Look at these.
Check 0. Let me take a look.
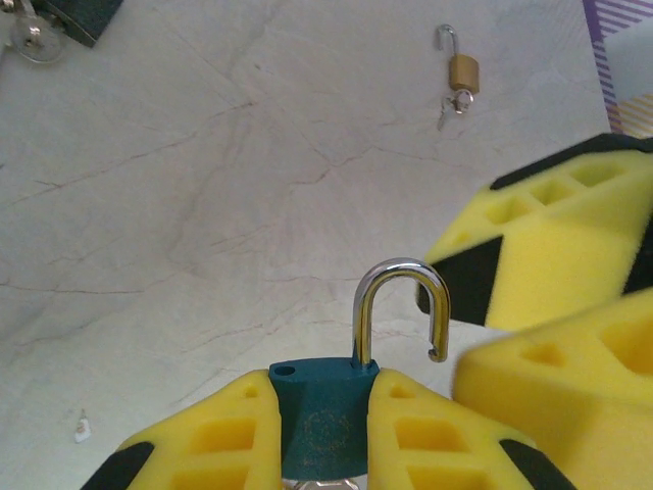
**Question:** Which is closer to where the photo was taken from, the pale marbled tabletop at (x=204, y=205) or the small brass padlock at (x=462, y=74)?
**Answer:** The pale marbled tabletop

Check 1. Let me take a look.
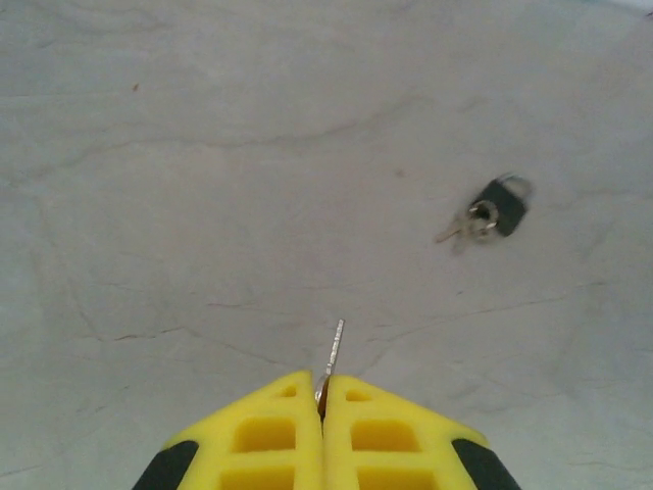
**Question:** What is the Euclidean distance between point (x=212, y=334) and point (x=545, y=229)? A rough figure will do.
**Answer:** 9 in

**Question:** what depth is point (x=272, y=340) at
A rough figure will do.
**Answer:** 8 in

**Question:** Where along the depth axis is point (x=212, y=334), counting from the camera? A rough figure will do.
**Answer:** 7 in

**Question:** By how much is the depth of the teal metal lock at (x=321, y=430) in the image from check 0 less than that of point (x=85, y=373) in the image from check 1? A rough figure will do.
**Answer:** 3 in

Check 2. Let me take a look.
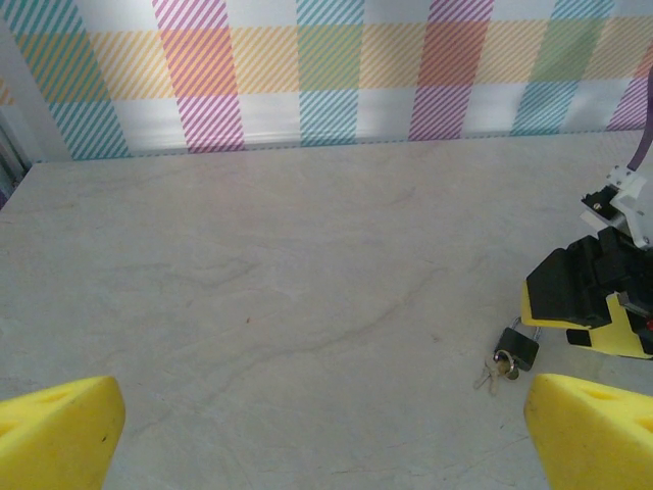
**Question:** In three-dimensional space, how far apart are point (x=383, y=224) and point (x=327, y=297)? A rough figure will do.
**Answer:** 5 in

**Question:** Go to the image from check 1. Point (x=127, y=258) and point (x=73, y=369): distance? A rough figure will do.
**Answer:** 2 in

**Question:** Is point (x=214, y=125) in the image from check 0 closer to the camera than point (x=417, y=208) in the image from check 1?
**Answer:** Yes

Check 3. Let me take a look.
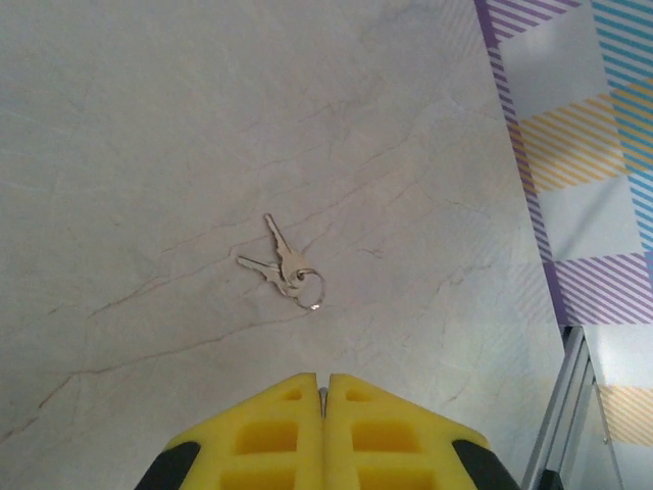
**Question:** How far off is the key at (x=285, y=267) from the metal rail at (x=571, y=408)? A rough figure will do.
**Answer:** 16 in

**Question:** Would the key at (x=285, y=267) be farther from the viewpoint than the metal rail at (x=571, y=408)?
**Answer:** No

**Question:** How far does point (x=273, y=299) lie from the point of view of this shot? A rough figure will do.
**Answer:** 6 in

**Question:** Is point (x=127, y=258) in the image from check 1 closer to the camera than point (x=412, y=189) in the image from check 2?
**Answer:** Yes

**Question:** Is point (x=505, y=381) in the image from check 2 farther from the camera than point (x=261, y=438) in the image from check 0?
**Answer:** Yes

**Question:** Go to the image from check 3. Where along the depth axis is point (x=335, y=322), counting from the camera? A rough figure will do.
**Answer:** 7 in

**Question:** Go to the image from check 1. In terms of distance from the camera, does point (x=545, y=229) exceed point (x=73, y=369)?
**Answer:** Yes

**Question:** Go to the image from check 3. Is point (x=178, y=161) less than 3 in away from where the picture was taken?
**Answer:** No

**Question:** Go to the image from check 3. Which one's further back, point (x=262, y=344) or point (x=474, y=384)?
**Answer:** Point (x=474, y=384)

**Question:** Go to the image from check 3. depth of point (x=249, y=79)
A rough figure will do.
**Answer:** 6 in

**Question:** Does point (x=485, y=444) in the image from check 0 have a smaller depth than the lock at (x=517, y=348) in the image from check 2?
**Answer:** Yes

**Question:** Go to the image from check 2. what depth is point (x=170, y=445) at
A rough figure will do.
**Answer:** 12 in

